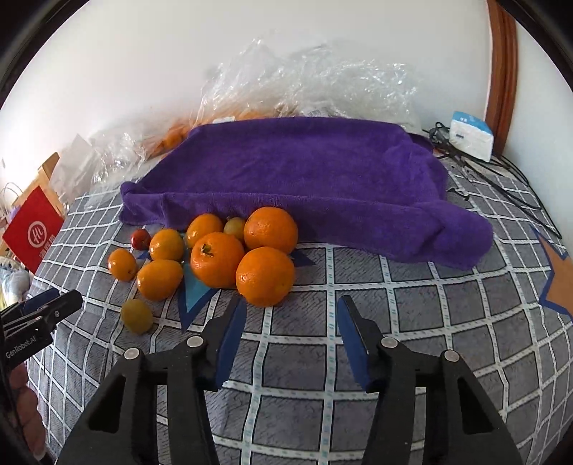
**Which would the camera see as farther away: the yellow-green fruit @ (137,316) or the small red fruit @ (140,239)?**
The farther one is the small red fruit.

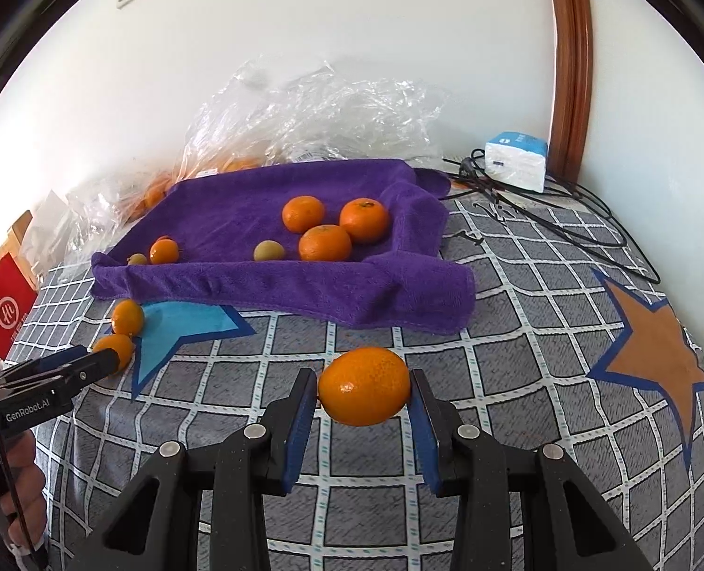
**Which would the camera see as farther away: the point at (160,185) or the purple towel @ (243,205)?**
The farther one is the point at (160,185).

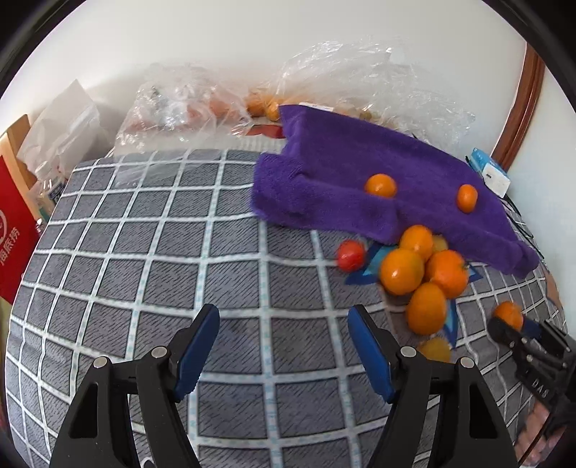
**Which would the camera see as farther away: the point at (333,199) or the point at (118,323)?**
The farther one is the point at (333,199).

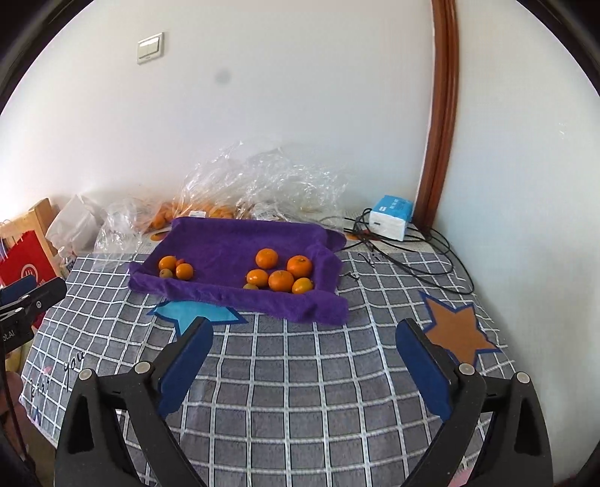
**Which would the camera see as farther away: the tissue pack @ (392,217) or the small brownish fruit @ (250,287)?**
The farther one is the tissue pack.

